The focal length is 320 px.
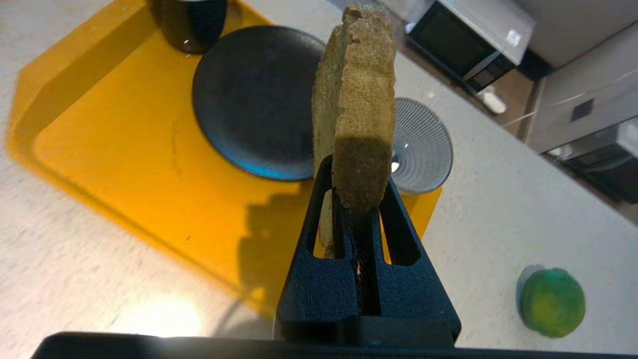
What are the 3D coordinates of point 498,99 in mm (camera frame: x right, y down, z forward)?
(947, -437, 1701)

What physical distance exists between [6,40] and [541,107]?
202.3 cm

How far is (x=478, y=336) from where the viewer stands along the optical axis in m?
0.391

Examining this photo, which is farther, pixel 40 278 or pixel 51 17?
pixel 51 17

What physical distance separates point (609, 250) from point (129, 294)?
66.9 cm

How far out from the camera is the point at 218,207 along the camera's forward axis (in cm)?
33.8

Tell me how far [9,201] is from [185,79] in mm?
202

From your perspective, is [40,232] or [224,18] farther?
[224,18]

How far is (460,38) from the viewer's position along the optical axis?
145.5 centimetres

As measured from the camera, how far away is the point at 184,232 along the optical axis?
1.056 feet

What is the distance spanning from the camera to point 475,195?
44.8cm

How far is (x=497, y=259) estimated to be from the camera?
1.413 feet

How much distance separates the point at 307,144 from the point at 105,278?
0.242m

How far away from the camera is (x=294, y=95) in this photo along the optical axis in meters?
0.388

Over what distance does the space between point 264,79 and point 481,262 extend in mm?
365

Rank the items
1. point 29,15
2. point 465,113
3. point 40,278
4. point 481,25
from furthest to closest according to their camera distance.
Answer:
point 481,25
point 465,113
point 29,15
point 40,278

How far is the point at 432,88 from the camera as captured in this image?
0.476 m

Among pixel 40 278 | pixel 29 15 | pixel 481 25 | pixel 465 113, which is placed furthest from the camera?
pixel 481 25

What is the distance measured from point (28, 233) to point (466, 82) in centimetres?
178.4

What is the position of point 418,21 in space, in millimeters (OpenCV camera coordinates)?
(453, -752, 1492)

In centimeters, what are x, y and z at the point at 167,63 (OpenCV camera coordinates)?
(-17.7, -13.5, 36.2)

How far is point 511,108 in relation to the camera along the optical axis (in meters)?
1.762
